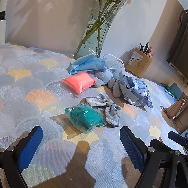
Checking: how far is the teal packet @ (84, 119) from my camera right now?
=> 12.9 centimeters
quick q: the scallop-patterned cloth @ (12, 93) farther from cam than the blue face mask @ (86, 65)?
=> no
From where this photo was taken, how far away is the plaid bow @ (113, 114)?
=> 18.6 centimeters
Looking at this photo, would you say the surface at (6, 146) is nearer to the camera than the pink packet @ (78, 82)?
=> yes
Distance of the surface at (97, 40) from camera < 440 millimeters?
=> yes
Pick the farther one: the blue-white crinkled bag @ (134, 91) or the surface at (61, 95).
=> the blue-white crinkled bag @ (134, 91)
